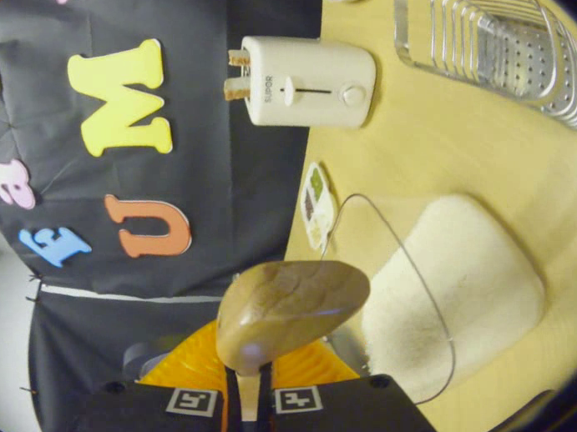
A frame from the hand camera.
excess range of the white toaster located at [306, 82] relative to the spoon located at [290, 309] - 223 mm.
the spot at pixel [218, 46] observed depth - 490 mm.
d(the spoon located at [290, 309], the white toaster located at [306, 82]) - 311 mm.
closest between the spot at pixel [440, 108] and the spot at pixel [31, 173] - The spot at pixel [440, 108].
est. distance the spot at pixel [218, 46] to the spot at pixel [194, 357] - 662 mm.
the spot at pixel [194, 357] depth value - 92 mm.
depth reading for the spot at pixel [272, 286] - 76 mm.
